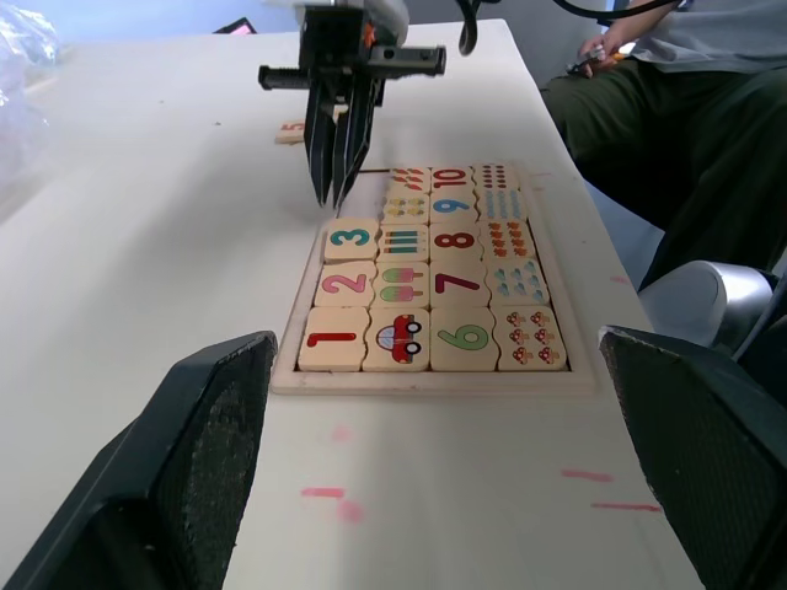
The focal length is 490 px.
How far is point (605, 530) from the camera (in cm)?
15.0
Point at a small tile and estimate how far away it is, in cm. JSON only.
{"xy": [462, 343], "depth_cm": 20.9}
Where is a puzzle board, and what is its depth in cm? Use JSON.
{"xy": [433, 294], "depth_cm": 23.5}
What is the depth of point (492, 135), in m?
0.379
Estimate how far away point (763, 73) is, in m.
0.838
